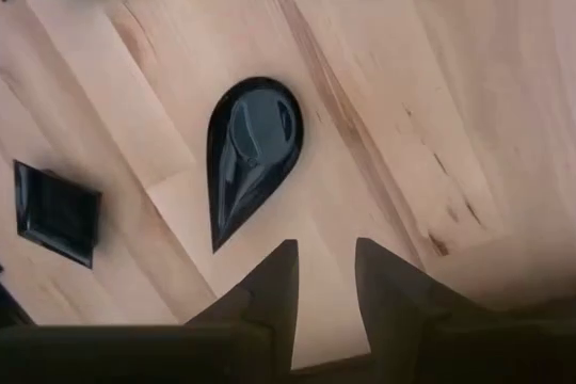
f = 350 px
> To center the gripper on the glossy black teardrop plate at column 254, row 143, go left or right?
Left.
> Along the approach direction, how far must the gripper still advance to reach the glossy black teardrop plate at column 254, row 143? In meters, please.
0.086 m.
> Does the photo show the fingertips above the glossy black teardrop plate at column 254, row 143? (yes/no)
No.
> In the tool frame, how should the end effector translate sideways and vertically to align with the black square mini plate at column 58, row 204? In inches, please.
Left 6.9 in / down 1.3 in.
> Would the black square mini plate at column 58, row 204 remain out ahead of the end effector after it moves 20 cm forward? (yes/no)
No.
